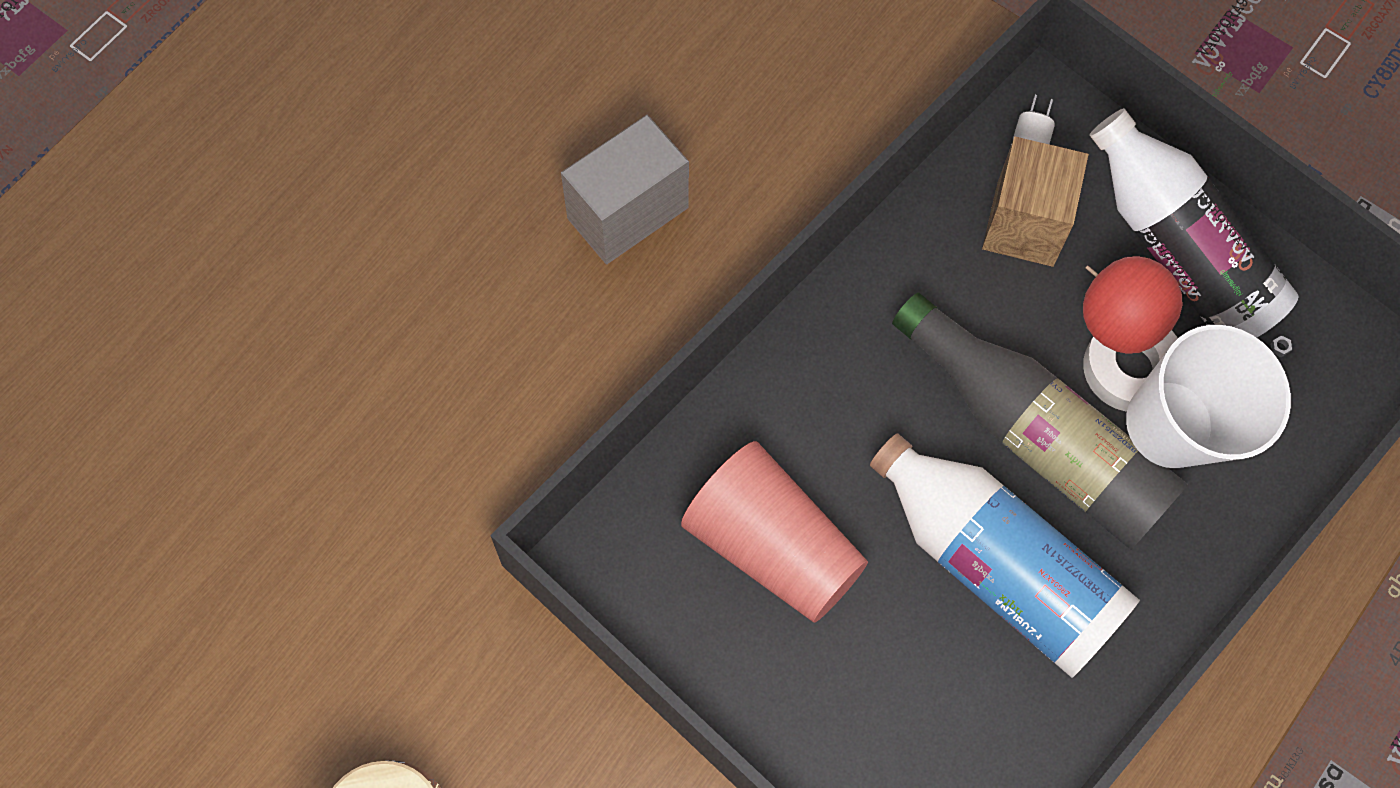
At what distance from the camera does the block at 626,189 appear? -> Estimated at 46.8 inches.
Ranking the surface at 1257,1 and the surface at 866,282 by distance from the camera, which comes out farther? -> The surface at 1257,1 is more distant.
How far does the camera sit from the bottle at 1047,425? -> The depth is 44.9 inches.
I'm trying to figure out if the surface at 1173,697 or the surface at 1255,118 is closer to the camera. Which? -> The surface at 1173,697, I think.
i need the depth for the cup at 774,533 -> I'd say 43.2 inches.
